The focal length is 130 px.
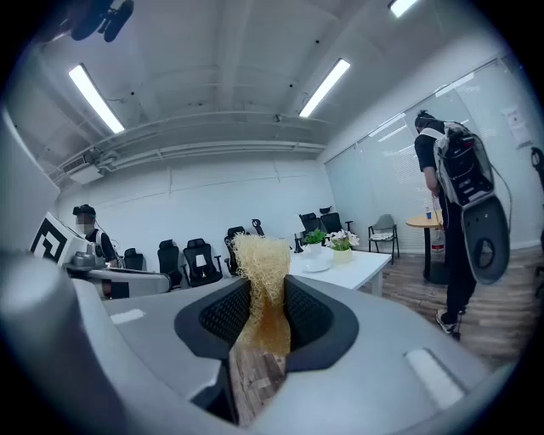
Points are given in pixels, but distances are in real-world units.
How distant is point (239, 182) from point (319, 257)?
89.62 inches

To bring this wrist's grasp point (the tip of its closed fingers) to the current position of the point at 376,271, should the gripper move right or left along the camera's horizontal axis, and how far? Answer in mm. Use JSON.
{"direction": "right", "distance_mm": 533}

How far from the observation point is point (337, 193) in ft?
9.837

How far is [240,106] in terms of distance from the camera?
7.428 feet

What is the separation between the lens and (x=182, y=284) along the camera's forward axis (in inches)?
73.56

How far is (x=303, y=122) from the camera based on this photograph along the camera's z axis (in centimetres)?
269.7

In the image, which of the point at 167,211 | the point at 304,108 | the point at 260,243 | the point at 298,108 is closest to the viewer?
the point at 260,243

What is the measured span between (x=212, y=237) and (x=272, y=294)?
8.349 ft

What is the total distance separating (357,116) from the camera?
6.273 feet

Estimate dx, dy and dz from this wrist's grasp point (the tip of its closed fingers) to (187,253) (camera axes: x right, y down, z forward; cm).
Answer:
(-144.7, 63.3, 186.1)

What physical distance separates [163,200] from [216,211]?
1.119 metres

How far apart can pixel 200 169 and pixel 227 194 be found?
32.26 inches

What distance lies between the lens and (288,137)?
3.004 meters

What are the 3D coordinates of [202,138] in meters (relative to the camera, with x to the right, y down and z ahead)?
(-1.452, -1.613, 2.330)

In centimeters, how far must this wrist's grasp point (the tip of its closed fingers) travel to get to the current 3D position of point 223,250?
251.7

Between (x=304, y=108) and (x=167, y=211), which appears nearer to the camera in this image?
(x=304, y=108)

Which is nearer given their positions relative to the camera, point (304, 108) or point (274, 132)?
point (304, 108)

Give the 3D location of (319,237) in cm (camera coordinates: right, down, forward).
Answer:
(38.6, 18.5, 98.4)

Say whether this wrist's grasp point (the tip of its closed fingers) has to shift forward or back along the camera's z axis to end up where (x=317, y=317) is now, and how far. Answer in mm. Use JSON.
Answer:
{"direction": "back", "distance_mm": 47}

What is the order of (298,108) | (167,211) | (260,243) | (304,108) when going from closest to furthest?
(260,243) → (304,108) → (167,211) → (298,108)

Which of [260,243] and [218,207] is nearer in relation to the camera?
[260,243]

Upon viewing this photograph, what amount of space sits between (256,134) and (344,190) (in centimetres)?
247.3

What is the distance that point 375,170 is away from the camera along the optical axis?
6.452 ft

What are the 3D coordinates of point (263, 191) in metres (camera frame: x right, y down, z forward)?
(-0.153, -0.503, 2.801)

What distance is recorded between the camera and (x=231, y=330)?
0.215 feet

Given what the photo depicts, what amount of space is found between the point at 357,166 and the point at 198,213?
3.380 m

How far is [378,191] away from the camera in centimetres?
199.5
